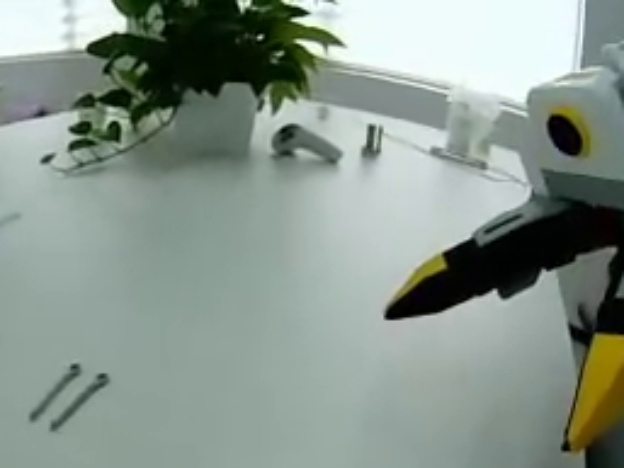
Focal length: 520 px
Q1. How far is the leafy plant near (212, 27) from me, looking through this camera in centimetres? Digits only.
A1. 76.9

Q2. What's the z-distance of pixel (32, 464) from the camera in centimetres? Digits only.
A2. 19.8

Q3. Looking at this photo, what's the depth of pixel (103, 377) in centimetres? Digits only.
A3. 26.8

